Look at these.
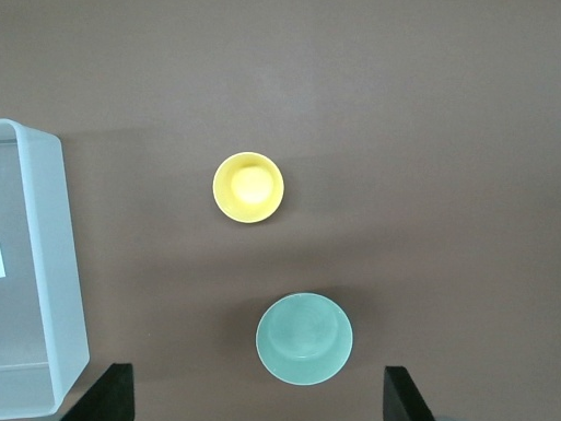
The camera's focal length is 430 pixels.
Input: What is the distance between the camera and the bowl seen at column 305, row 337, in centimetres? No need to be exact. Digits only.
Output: 57
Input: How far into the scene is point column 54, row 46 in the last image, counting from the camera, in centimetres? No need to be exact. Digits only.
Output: 52
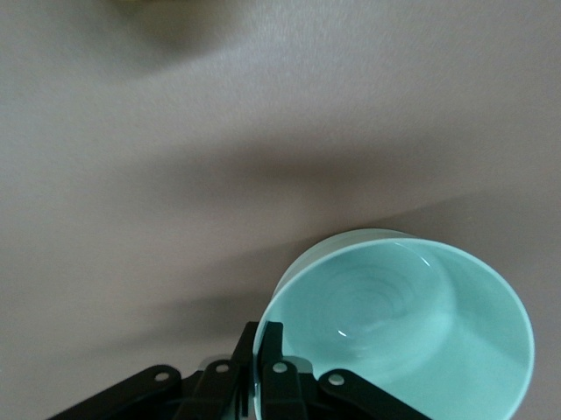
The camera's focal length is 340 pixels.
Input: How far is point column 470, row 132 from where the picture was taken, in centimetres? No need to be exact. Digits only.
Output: 14
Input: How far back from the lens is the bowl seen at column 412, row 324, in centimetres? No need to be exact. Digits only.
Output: 18
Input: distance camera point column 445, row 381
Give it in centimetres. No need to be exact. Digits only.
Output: 16
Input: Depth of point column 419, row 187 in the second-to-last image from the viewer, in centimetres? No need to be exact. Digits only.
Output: 55
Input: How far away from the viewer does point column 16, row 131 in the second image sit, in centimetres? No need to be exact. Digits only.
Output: 15
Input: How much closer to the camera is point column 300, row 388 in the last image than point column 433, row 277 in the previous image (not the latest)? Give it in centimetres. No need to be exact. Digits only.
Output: 45
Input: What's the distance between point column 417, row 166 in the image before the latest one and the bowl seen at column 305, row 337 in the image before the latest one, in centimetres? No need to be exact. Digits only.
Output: 27
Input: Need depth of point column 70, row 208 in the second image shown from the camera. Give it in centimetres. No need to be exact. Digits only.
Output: 16
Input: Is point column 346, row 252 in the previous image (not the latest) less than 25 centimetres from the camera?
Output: No.
